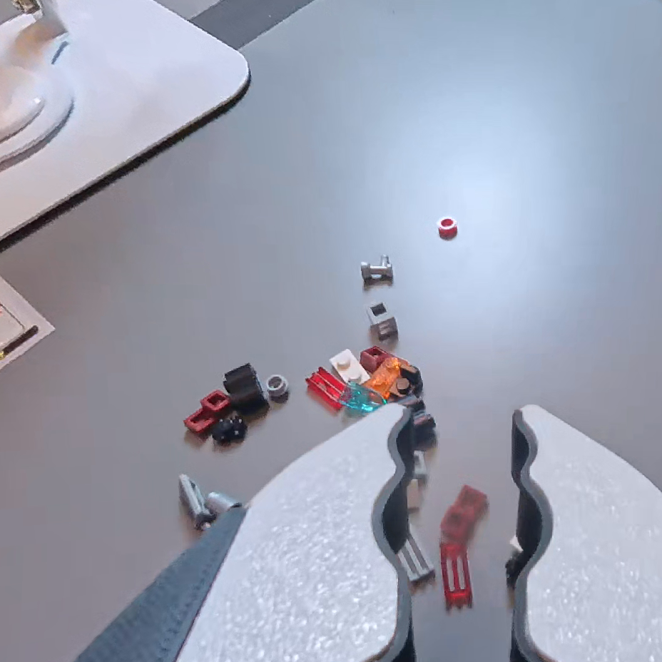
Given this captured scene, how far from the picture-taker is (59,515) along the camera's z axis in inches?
8.21

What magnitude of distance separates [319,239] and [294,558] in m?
0.191

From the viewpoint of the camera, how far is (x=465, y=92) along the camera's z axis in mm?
300

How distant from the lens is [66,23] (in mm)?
412

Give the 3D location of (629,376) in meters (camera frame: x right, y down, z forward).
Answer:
(0.102, 0.014, 0.181)

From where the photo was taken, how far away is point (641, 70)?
27.9 cm

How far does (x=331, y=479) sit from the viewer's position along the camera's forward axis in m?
0.101

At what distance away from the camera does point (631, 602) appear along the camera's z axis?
65 millimetres

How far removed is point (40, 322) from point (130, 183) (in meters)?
0.082

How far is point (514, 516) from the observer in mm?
162

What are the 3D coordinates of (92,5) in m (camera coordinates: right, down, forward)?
(-0.125, -0.178, 0.420)

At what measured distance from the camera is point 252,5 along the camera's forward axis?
39.3 centimetres

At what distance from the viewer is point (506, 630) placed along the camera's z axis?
0.466ft

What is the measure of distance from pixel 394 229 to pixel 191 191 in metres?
0.099

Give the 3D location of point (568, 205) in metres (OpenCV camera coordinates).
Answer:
(0.100, -0.052, 0.238)
